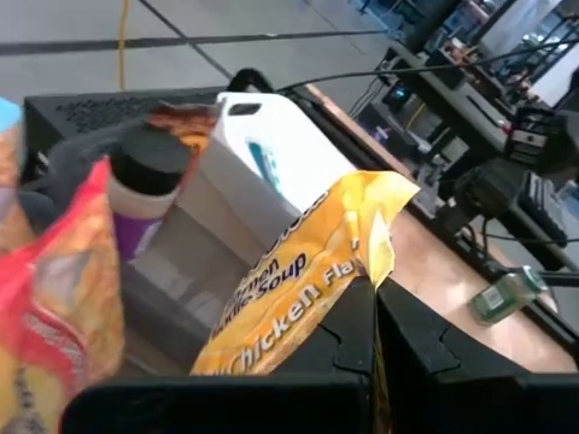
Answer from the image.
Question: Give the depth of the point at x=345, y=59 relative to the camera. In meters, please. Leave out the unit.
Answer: 4.449

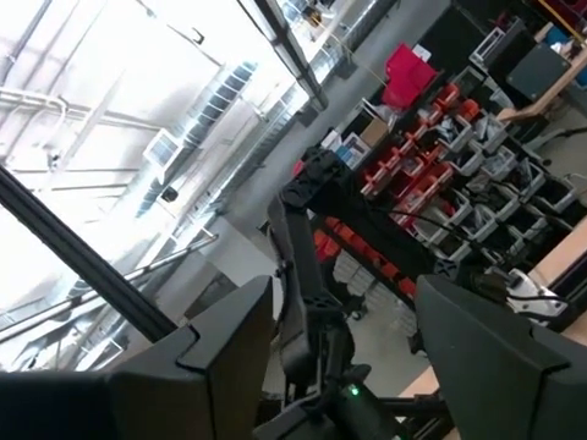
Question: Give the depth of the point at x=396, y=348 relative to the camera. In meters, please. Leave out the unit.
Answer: 3.146

